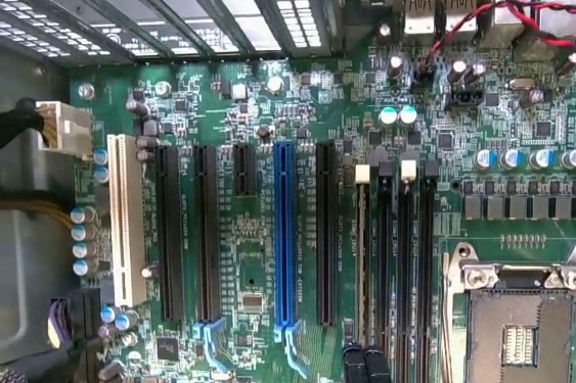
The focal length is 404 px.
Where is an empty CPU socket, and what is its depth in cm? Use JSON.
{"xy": [523, 341], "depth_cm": 19.8}
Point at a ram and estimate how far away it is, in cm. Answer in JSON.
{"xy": [360, 264], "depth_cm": 20.0}
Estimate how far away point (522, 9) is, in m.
0.159
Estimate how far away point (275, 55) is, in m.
0.198
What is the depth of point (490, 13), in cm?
16.5
